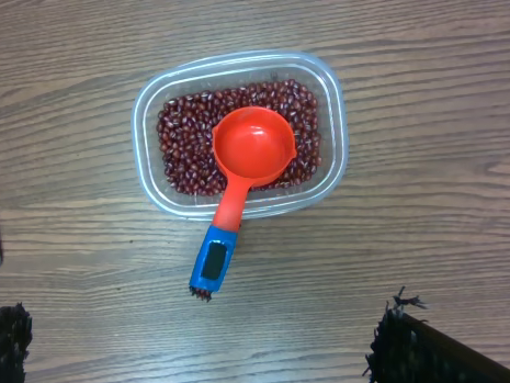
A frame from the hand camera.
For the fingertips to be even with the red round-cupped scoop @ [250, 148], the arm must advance 0.201 metres.
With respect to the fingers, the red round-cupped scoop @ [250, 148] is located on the right.
